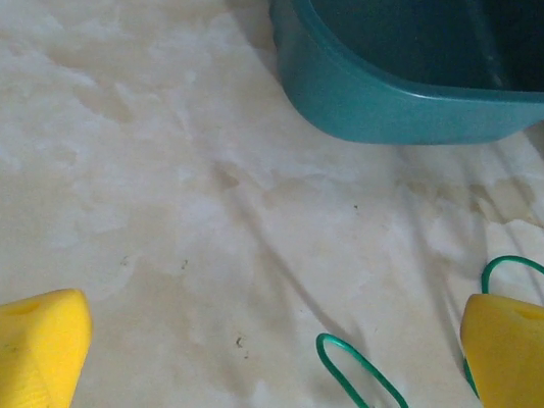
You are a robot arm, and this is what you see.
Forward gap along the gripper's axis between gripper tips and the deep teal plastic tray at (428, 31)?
185mm
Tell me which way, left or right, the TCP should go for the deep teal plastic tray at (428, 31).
right
